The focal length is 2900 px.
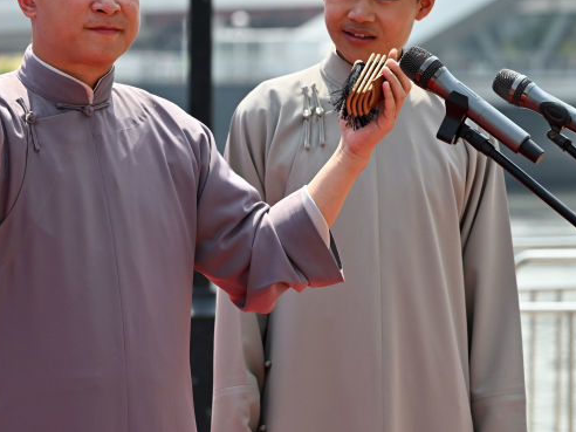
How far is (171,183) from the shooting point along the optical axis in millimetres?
3838

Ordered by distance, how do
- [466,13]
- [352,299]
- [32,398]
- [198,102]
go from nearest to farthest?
[32,398], [352,299], [198,102], [466,13]

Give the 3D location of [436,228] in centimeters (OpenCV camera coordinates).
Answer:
(24, 2, 476)

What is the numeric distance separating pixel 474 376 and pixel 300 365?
324 millimetres

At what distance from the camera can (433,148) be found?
190 inches

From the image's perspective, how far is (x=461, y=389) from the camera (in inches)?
187

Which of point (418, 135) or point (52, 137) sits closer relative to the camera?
point (52, 137)

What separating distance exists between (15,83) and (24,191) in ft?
0.76

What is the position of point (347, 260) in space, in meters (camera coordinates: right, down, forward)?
(0.10, 0.07, 4.75)

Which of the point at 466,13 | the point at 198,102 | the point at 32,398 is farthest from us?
the point at 466,13

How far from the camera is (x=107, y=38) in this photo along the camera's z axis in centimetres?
374

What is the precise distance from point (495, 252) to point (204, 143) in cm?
99

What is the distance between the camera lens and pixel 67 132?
3.73m

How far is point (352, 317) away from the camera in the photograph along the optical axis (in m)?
4.70

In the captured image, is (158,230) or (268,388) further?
(268,388)

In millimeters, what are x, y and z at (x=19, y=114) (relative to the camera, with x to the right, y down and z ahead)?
(-343, -130, 3700)

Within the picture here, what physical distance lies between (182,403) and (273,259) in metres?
0.22

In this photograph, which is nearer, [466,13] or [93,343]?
[93,343]

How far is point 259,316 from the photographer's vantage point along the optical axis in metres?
4.83

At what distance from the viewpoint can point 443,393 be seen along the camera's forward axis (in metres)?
4.71

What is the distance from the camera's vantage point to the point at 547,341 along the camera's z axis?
88.8ft

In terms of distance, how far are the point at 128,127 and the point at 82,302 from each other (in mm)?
313

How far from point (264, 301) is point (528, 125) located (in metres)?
62.0
